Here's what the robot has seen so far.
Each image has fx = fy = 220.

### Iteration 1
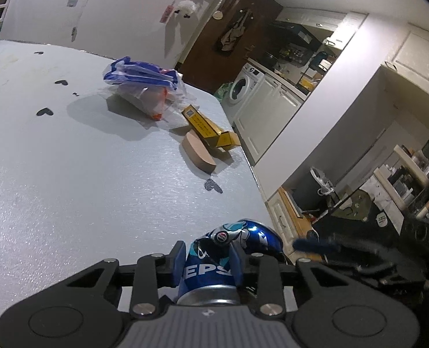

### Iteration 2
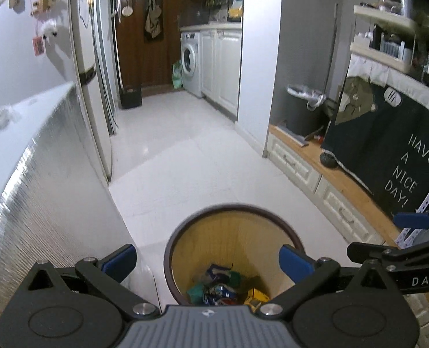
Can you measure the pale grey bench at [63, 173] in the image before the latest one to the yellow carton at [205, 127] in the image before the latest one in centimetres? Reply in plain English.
Best guess: 22.3 centimetres.
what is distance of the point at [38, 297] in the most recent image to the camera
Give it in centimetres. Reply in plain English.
About 4.7 centimetres from the camera.
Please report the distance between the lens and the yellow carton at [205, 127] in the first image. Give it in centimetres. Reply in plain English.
Somewhere near 33.9 centimetres.
